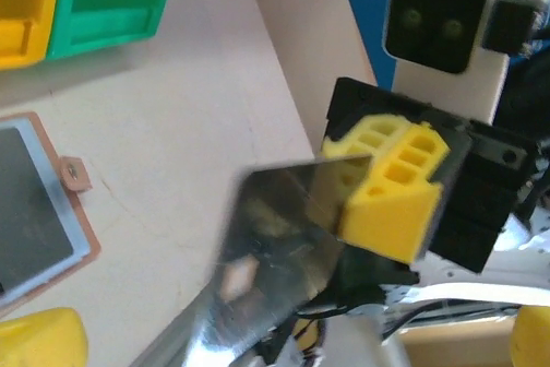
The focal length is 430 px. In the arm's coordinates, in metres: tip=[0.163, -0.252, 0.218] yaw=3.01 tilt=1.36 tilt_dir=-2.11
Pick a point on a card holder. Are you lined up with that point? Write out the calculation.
Card holder: at (8, 209)
Going straight down, the gripper lands at: (220, 342)
Error right in the picture ≈ 0.014 m (measured in the arm's xy plane; from this camera angle, the point appears left of the landing spot)
Error up in the picture ≈ 0.100 m
Picture right, in the arm's axes = (cos(yaw), sin(yaw)) = (cos(3.01), sin(3.01)) = (-0.991, 0.131)
Picture up, in the arm's axes = (-sin(yaw), cos(yaw)) = (-0.131, -0.991)
Move = error right × picture right + error up × picture up = 0.014 × (-0.991, 0.131) + 0.100 × (-0.131, -0.991) = (-0.027, -0.097) m
New position = tip + move = (0.163, -0.252) + (-0.027, -0.097) = (0.136, -0.349) m
Distance to move = √((-0.027)² + (-0.097)²) = 0.101 m
Lined up (within 0.02 m)? 0.101 ≥ 0.02, so no
